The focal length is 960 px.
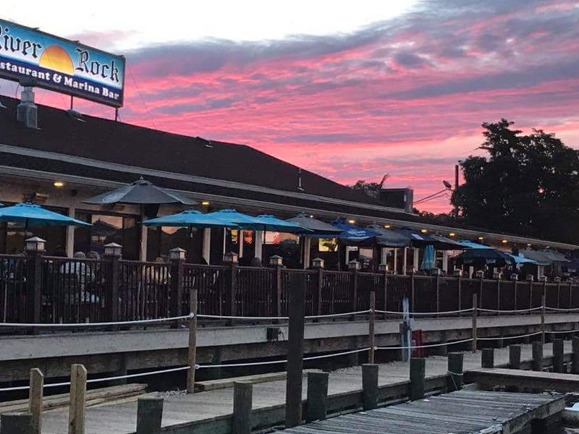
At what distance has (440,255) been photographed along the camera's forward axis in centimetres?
3856

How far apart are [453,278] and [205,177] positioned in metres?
8.12

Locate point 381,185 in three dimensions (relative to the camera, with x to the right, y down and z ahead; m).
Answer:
(5.00, -1.72, 52.19)

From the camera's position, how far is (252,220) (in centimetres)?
2124

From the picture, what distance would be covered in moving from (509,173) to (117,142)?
4603cm

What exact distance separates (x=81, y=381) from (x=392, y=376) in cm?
1038

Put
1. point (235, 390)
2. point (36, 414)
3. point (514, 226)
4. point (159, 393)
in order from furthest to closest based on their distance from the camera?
point (514, 226)
point (159, 393)
point (235, 390)
point (36, 414)

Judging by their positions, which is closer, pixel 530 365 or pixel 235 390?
pixel 235 390

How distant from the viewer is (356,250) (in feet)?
110

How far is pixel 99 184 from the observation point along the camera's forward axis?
2087 centimetres

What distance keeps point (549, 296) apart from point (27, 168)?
73.0ft

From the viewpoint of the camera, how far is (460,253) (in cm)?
3709

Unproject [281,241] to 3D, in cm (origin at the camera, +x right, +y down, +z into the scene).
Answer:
(-26, 74, 2938)

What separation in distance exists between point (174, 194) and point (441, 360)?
782 cm

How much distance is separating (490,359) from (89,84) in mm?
18477

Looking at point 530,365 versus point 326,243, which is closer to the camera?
point 530,365

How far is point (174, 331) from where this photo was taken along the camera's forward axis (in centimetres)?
1628

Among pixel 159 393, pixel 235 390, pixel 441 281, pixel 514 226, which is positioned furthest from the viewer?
pixel 514 226

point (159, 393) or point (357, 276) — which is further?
point (357, 276)

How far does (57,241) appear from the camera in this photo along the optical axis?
21579 mm

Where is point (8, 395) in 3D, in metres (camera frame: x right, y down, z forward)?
(-4.18, 2.66, 14.27)

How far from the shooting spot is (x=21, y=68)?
30.1m

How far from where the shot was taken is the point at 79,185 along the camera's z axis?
68.2 feet
